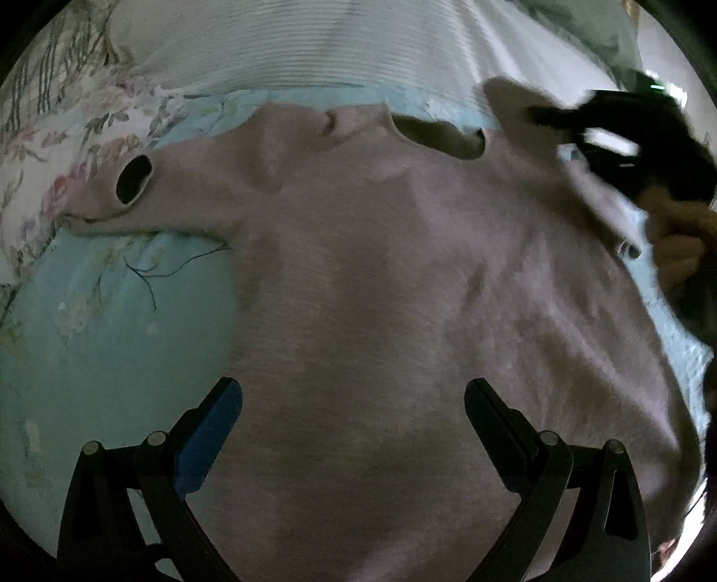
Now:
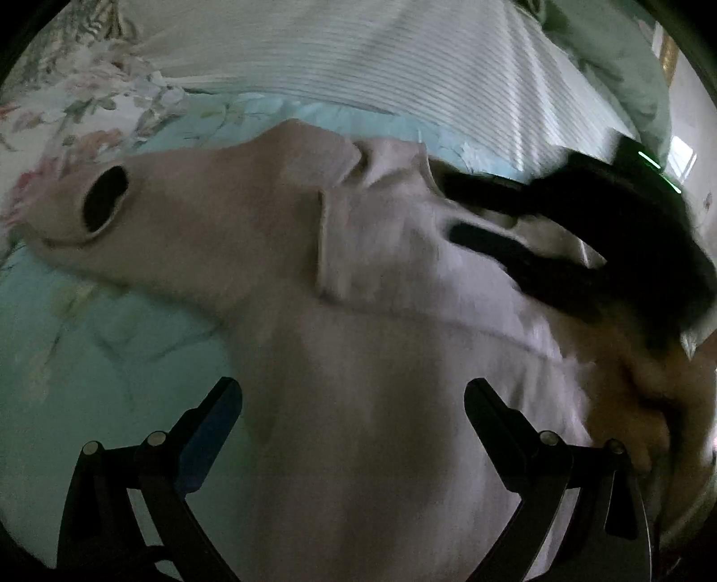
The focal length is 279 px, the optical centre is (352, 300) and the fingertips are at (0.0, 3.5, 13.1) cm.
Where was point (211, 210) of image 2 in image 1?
[216, 174]
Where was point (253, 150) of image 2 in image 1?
[245, 130]
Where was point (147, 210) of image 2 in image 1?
[167, 182]
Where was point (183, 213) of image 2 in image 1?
[195, 180]
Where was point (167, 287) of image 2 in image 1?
[186, 227]
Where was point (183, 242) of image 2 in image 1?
[196, 198]
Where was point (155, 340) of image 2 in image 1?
[176, 261]
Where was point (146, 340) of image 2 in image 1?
[169, 264]
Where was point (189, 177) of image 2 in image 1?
[197, 156]
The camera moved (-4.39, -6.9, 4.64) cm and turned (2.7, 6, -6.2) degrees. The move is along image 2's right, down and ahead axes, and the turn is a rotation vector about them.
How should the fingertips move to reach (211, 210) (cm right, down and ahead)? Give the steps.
Match in image 1: (216, 174)
Lens distortion: too large to triangulate
Depth: about 20.3 cm
Right of the camera: about -11.9 cm
Down from the camera: about -7.6 cm
Offset = (right, down, depth) - fingertips = (-11.9, -7.6, 20.3) - (0.0, 3.5, 13.1) = (-11.9, -11.1, 7.2) cm
Between the fingers? no
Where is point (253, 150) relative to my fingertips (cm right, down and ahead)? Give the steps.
Match in image 1: (245, 130)
Lens distortion: too large to triangulate
Depth: about 23.8 cm
Right of the camera: about -10.0 cm
Down from the camera: about -15.1 cm
Offset = (right, down, depth) - fingertips = (-10.0, -15.1, 23.8) - (0.0, 3.5, 13.1) = (-10.0, -18.6, 10.7) cm
Between the fingers? no
